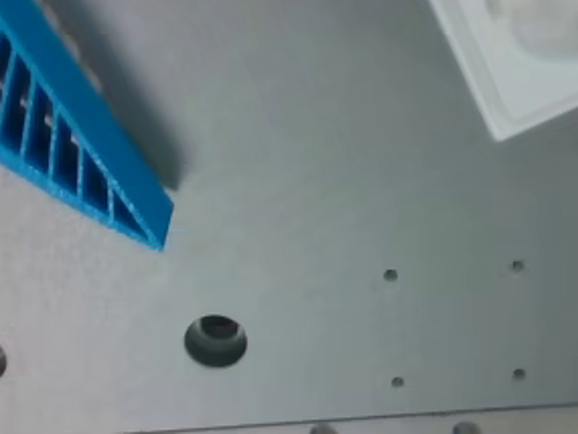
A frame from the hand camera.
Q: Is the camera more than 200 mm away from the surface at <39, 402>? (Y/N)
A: Y
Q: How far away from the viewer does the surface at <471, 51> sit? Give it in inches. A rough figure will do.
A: Maybe 11 in.
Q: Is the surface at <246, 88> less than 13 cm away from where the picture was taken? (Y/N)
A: N
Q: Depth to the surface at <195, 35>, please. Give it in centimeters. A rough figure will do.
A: Roughly 32 cm from the viewpoint.
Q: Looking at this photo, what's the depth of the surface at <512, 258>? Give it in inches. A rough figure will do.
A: Around 14 in.
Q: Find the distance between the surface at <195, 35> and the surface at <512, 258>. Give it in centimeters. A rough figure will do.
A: Looks like 11 cm.
